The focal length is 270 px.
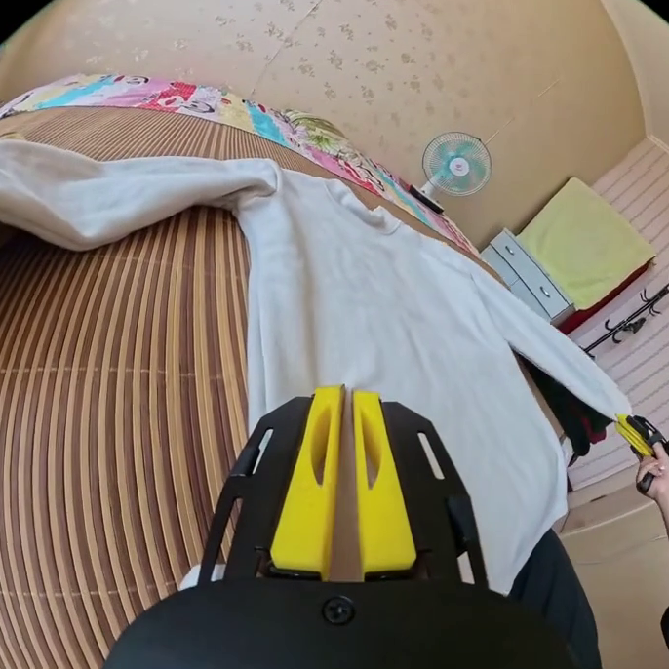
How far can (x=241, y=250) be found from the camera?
0.331 metres

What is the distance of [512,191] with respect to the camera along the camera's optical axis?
2248mm

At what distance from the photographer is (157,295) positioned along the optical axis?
225 millimetres

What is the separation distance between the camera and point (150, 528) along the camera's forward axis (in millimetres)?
111

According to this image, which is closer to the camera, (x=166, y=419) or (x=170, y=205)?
(x=166, y=419)

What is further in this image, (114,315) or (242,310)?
(242,310)

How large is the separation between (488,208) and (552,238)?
758mm

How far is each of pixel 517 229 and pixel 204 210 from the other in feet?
11.025

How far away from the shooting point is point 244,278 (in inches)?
11.74

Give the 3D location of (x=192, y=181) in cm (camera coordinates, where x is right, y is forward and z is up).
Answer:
(-17.3, 29.8, 19.6)

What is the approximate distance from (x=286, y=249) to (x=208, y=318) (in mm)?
146

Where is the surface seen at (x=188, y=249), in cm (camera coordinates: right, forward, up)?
(-16.2, 28.5, 10.1)

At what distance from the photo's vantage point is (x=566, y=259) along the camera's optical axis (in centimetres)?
215.7

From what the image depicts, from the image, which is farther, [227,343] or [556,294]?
[556,294]

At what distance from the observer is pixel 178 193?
0.282m

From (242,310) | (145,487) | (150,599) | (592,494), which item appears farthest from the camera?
(592,494)

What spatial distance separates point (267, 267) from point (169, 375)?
6.60 inches

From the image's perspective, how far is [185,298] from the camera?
239mm

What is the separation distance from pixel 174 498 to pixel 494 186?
119.13 inches

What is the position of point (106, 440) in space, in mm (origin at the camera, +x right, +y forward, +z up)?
(-146, 131, -56)

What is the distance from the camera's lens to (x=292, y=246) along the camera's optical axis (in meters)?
0.351

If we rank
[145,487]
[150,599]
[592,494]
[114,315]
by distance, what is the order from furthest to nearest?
[592,494], [114,315], [145,487], [150,599]

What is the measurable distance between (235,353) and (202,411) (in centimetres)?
6.2
